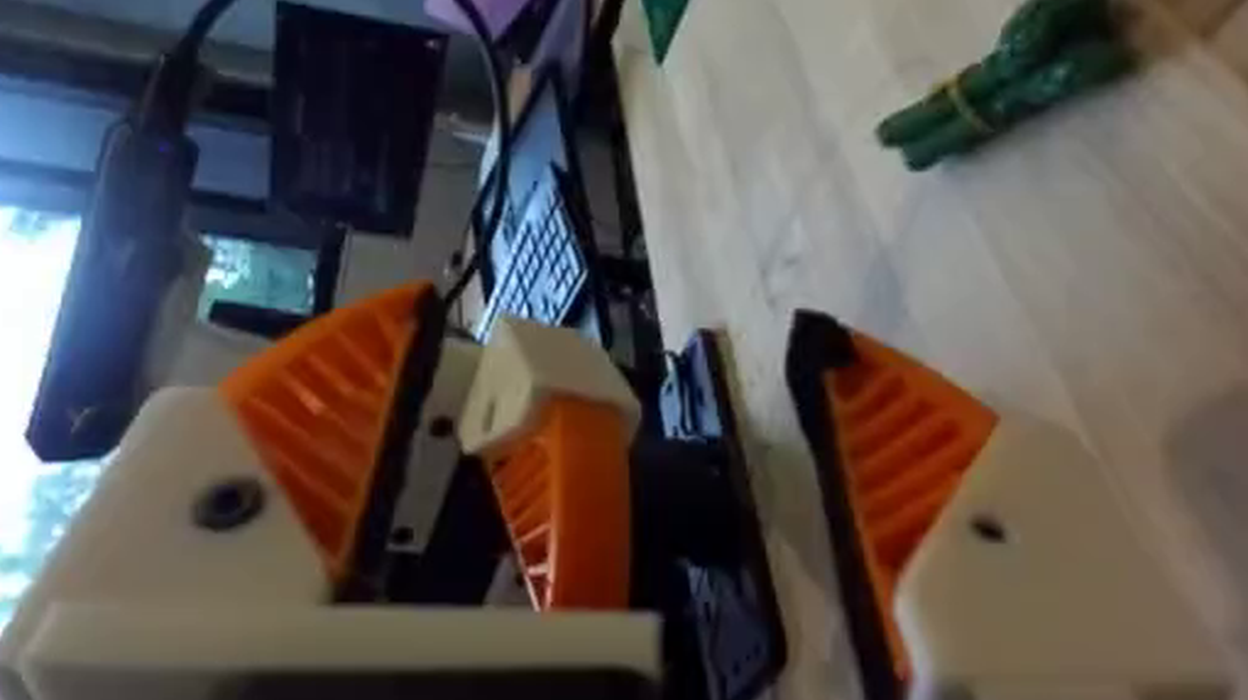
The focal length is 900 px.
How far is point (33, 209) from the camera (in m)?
3.191
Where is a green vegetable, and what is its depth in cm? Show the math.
Location: (1019, 64)
Endpoints: (878, 134), (1117, 16)
Size in the image = sqrt((1117 - 878)**2 + (134 - 16)**2) = 267 px
Real size ~ 9.0 cm
Depth = focal length * real size / size in the image = 900 * 9.0 / 267 = 30.3 cm
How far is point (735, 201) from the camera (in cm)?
54.3
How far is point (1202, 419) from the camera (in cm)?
23.0
